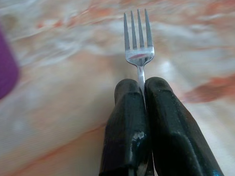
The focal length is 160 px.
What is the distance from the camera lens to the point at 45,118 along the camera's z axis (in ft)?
0.335

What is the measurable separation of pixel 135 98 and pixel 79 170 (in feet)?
0.160

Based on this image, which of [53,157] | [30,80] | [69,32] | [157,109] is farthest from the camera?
[69,32]

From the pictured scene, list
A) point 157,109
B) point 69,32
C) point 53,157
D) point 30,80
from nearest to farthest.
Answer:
point 157,109, point 53,157, point 30,80, point 69,32

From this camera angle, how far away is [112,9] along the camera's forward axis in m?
0.191

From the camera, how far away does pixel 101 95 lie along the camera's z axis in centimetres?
11.0

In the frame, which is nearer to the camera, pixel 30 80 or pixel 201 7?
pixel 30 80

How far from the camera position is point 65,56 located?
139 mm

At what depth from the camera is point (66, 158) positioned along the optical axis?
86 millimetres

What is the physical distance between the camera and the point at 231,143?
0.088m

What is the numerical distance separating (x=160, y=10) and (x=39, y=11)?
0.152 metres

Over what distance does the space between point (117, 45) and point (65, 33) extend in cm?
6.2

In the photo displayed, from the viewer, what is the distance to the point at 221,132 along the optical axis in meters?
0.093

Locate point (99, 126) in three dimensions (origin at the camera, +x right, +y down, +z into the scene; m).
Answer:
(-0.011, 0.024, 0.095)

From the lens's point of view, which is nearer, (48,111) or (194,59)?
(48,111)

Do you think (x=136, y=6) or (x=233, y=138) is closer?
(x=233, y=138)

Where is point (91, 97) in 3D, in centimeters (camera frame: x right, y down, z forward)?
(-1.8, 0.7, 11.0)

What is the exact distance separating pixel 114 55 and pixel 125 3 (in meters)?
0.111

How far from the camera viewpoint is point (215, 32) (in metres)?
0.156

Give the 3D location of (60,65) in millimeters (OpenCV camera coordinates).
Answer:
(-49, -19, 132)

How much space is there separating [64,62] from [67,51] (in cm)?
1.5

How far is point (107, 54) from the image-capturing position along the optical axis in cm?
13.4

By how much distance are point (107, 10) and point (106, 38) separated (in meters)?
0.064
